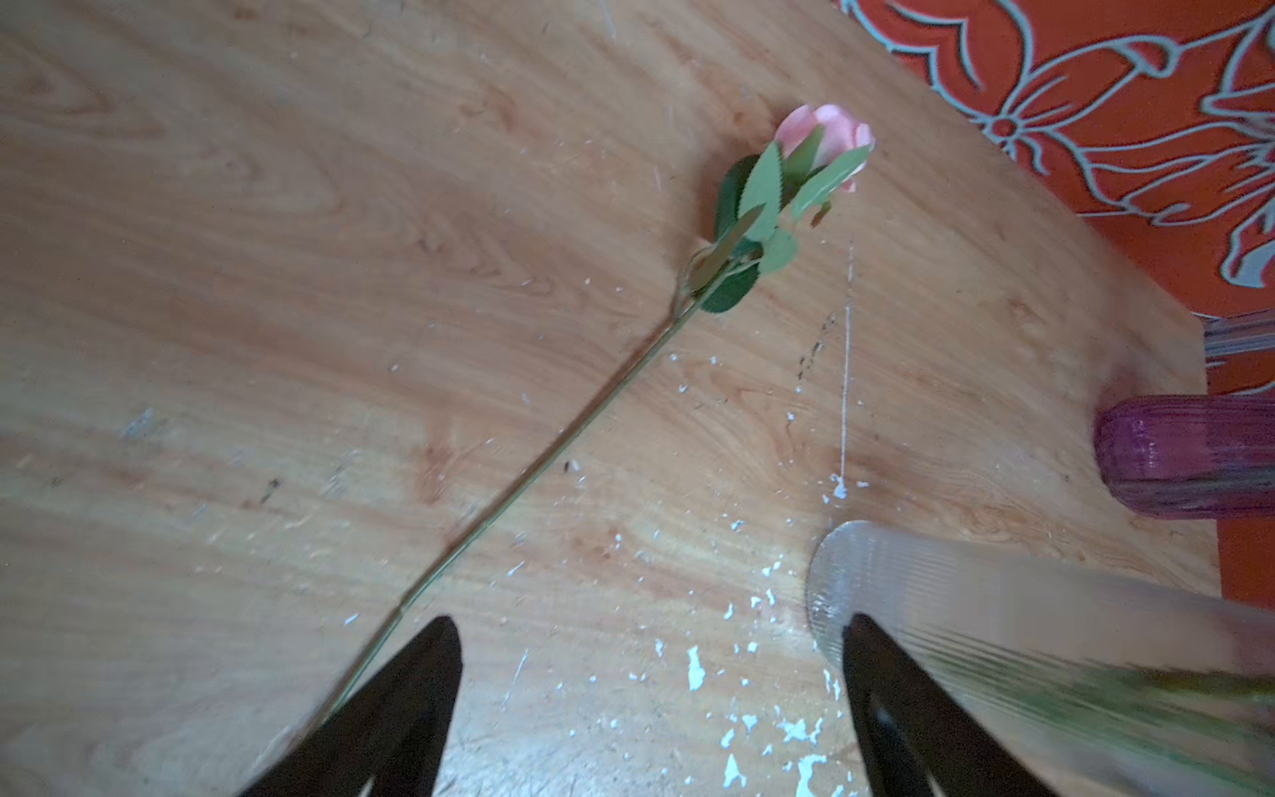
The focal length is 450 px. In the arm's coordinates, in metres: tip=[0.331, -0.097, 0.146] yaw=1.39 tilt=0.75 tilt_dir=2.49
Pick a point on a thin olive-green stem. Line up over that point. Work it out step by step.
Thin olive-green stem: at (485, 521)
Where the gripper would land: (533, 548)
Offset right in the image ≈ -0.024 m
Offset up in the image ≈ 0.013 m
Image right, in the arm's axes = (cos(yaw), sin(yaw)) = (cos(1.39), sin(1.39)) = (0.180, 0.984)
Image up, in the arm's axes = (-sin(yaw), cos(yaw)) = (-0.984, 0.180)
Move = offset right × image right + offset up × image up = -0.024 × (0.180, 0.984) + 0.013 × (-0.984, 0.180) = (-0.017, -0.021) m
New position = tip + move = (0.331, -0.097) + (-0.017, -0.021) = (0.314, -0.118) m
Length of the move = √((-0.017)² + (-0.021)²) = 0.027 m
Already lined up (within 0.02 m)? 0.027 ≥ 0.02, so no
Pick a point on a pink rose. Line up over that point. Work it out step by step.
Pink rose: at (847, 134)
Where the gripper would land: (533, 548)
Offset right in the image ≈ 0.176 m
Offset up in the image ≈ 0.229 m
Image right, in the arm's axes = (cos(yaw), sin(yaw)) = (cos(1.39), sin(1.39)) = (0.180, 0.984)
Image up, in the arm's axes = (-sin(yaw), cos(yaw)) = (-0.984, 0.180)
Move = offset right × image right + offset up × image up = 0.176 × (0.180, 0.984) + 0.229 × (-0.984, 0.180) = (-0.194, 0.214) m
New position = tip + move = (0.331, -0.097) + (-0.194, 0.214) = (0.137, 0.117) m
Length of the move = √((-0.194)² + 0.214²) = 0.289 m
Already lined up (within 0.02 m)? 0.289 ≥ 0.02, so no
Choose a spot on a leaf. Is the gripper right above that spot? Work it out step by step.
Leaf: at (764, 184)
Where the gripper would land: (533, 548)
Offset right in the image ≈ 0.113 m
Offset up in the image ≈ 0.184 m
Image right, in the arm's axes = (cos(yaw), sin(yaw)) = (cos(1.39), sin(1.39)) = (0.180, 0.984)
Image up, in the arm's axes = (-sin(yaw), cos(yaw)) = (-0.984, 0.180)
Move = offset right × image right + offset up × image up = 0.113 × (0.180, 0.984) + 0.184 × (-0.984, 0.180) = (-0.161, 0.144) m
New position = tip + move = (0.331, -0.097) + (-0.161, 0.144) = (0.170, 0.047) m
Length of the move = √((-0.161)² + 0.144²) = 0.216 m
Lined up (within 0.02 m)? 0.216 ≥ 0.02, so no
